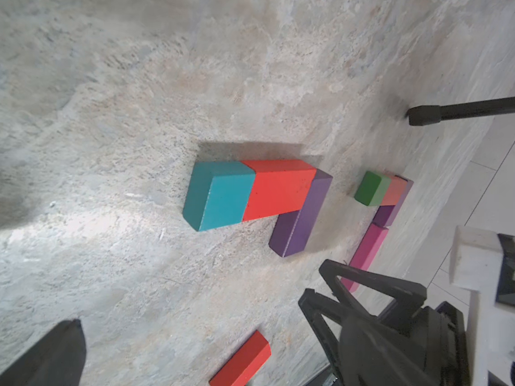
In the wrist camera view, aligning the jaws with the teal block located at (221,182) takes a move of 0.3 centimeters to the right and 1.6 centimeters up.
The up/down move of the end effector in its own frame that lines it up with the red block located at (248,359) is 17.3 centimeters down.
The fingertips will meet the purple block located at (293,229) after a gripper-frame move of 5.5 centimeters to the right, 4.5 centimeters down and 10.3 centimeters forward.
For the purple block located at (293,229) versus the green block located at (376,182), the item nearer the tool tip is the purple block.
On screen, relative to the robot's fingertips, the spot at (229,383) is lower.
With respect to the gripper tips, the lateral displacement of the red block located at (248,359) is 3.0 centimeters to the right.
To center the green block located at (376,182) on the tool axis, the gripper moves 15.4 centimeters to the right and 5.7 centimeters down.
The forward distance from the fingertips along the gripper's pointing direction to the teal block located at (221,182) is 5.9 centimeters.
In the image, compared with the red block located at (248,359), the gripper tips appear higher.
